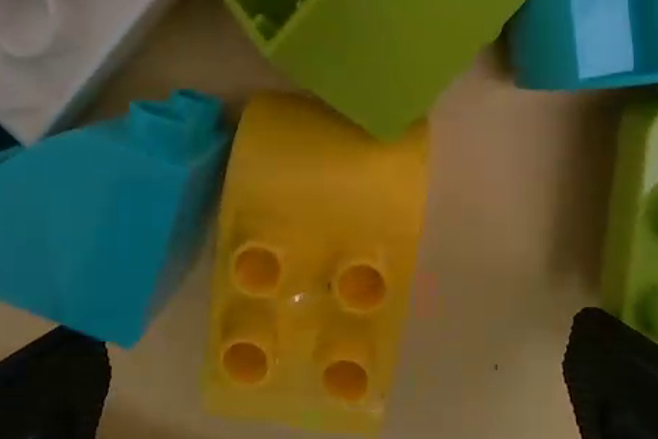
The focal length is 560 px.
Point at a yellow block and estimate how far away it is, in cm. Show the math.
Location: (314, 250)
Opposite edges: (216, 247), (408, 284)
Apparent size = sqrt((408 - 216)**2 + (284 - 247)**2) = 196 px
Actual size ~ 3.1 cm
Distance = focal length * actual size / apparent size = 560 * 3.1 / 196 = 8.9 cm
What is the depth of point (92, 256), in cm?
7.9
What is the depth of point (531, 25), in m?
0.090
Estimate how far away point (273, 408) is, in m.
0.094
